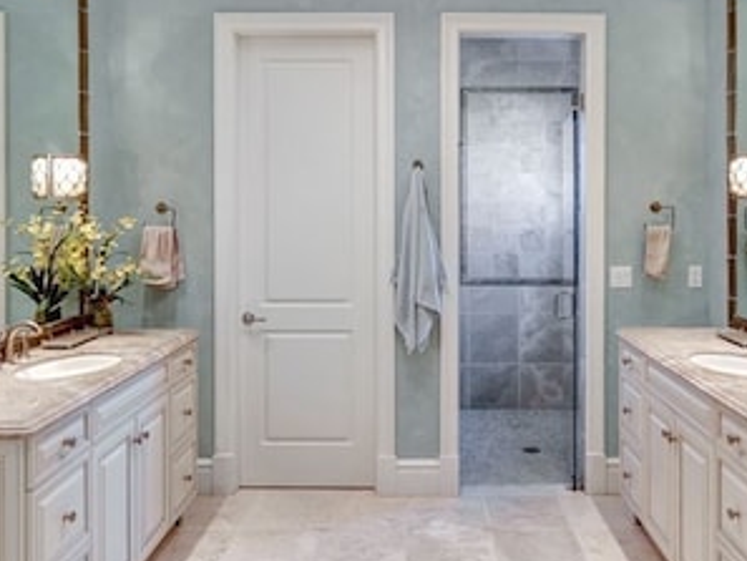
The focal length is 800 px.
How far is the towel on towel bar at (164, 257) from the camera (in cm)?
385.0
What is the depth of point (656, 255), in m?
3.936
